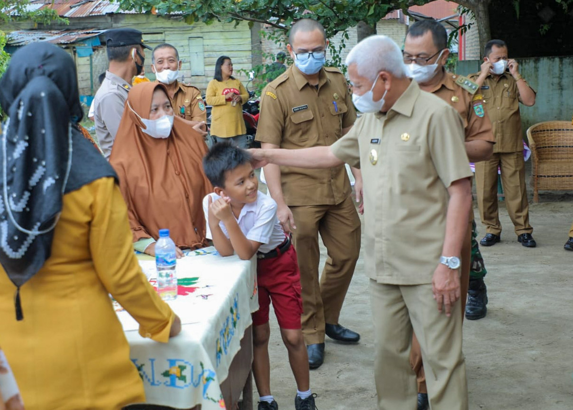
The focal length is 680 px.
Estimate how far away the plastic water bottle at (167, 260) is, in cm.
271.7
